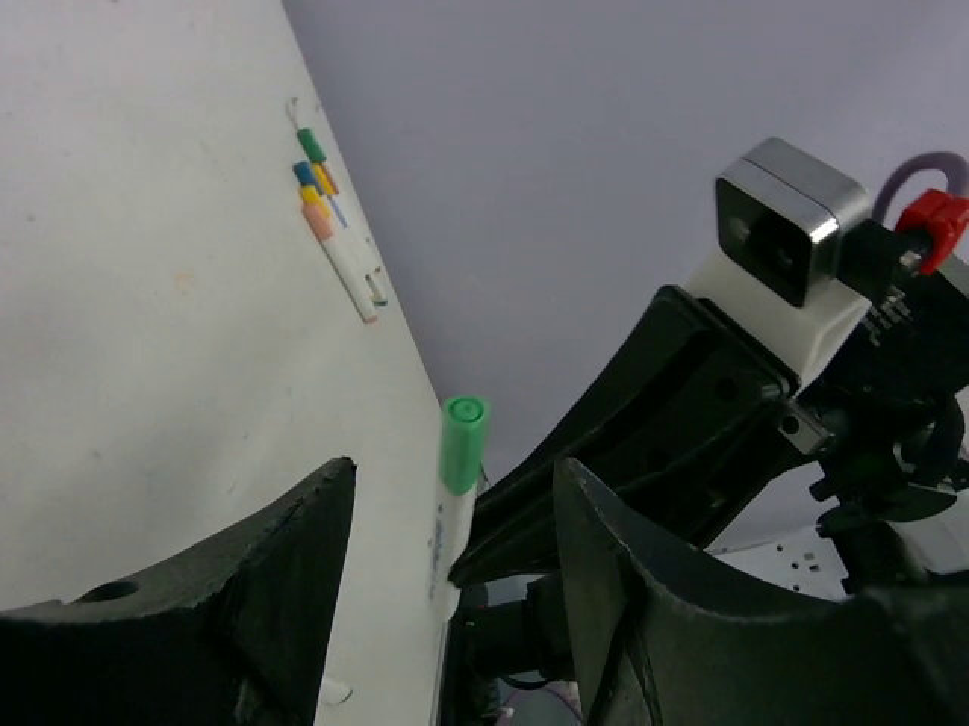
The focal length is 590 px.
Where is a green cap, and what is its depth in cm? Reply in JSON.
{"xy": [465, 415], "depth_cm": 16.4}
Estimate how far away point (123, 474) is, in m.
0.233
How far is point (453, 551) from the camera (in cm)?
19.6
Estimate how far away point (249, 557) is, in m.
0.083
